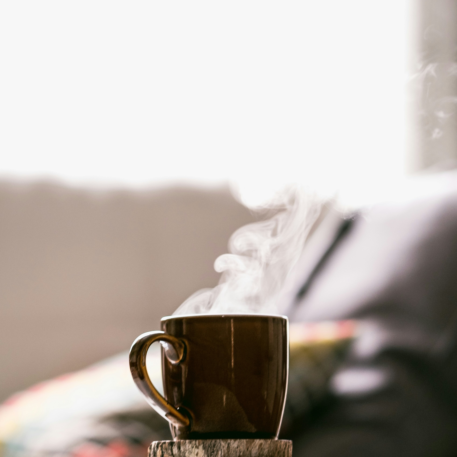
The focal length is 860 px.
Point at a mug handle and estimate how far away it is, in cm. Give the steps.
Location: (143, 377)
Endpoints: (148, 332), (175, 426)
Size in pixels = √((175 - 148)² + (426 - 332)²) = 98 px
True size ≈ 7.0 cm
Distance from the camera = focal length × true size / size in pixels = 860 × 7.0 / 98 = 61.4 cm
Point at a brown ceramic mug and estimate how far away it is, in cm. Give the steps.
Location: (219, 375)
Endpoints: (131, 368), (286, 380)
Size in pixels = √((286 - 131)² + (380 - 368)²) = 155 px
True size ≈ 11.5 cm
Distance from the camera = focal length × true size / size in pixels = 860 × 11.5 / 155 = 63.8 cm
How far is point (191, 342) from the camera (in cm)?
63.4
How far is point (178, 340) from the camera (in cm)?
63.6
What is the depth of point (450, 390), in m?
0.914
